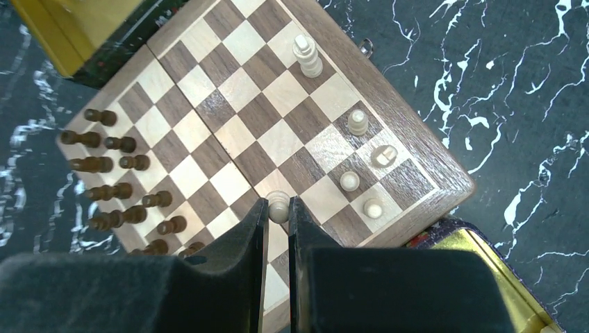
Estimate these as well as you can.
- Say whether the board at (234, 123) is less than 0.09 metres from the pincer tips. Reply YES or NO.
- NO.
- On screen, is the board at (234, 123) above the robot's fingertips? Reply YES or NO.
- YES.
